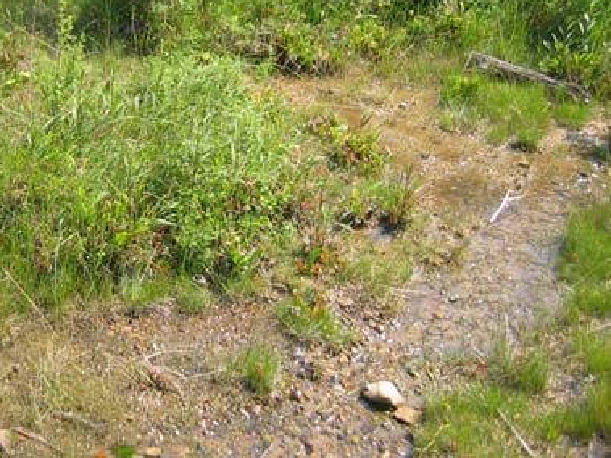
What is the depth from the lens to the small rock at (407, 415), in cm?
414.8
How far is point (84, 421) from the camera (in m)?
4.07
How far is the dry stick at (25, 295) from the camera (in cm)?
460.4
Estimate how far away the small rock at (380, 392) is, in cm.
422.3
